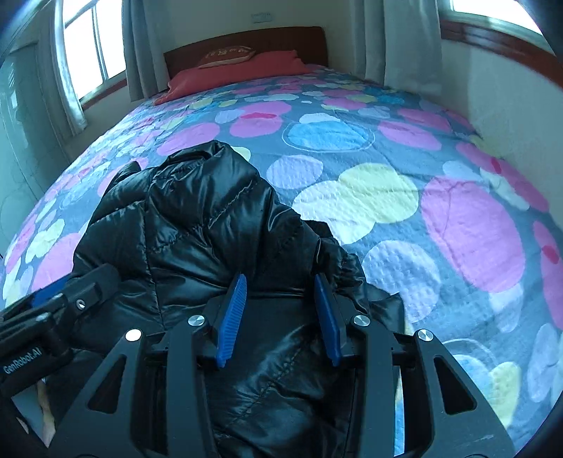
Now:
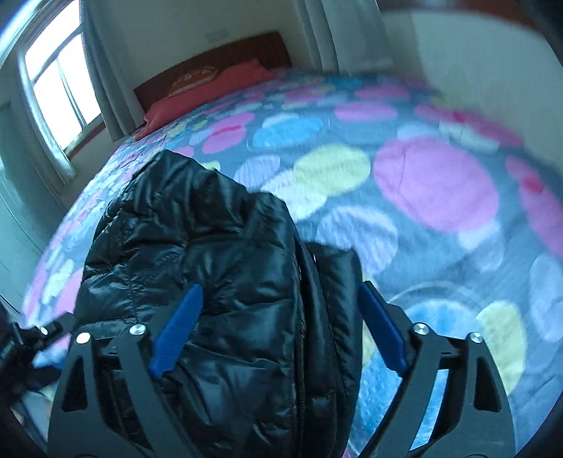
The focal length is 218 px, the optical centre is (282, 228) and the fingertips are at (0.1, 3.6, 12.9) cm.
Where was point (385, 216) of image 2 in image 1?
[430, 261]
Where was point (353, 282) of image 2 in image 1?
[396, 331]
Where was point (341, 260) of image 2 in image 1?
[389, 307]
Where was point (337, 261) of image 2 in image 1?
[386, 309]
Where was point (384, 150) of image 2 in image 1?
[432, 184]
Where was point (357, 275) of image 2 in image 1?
[401, 324]
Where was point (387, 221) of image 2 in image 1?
[432, 267]
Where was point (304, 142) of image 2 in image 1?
[349, 152]
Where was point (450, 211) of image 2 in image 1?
[487, 268]
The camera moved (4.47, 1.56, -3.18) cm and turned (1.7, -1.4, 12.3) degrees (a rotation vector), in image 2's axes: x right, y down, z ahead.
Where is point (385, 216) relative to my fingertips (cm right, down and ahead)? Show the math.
In image 1: (430, 261)
Lens distortion: too large to triangulate
Estimated depth ~ 19.0 cm
Right of the camera ~ 9.8 cm
Down from the camera ~ -1.1 cm
From the fingertips = (right, down, depth) - fingertips = (9.8, -1.1, 19.0) - (0.1, 3.6, 12.9) = (9.7, -4.7, 6.1) cm
Would closing now pinch that exact spot? no
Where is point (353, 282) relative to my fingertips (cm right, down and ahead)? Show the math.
In image 1: (396, 331)
Lens distortion: too large to triangulate
Estimated depth ~ 14.6 cm
Right of the camera ~ 5.1 cm
Down from the camera ~ 3.8 cm
From the fingertips = (right, down, depth) - fingertips = (5.1, 3.8, 14.6) - (0.1, 3.6, 12.9) = (5.0, 0.2, 1.7) cm
Would closing now pinch that exact spot? no
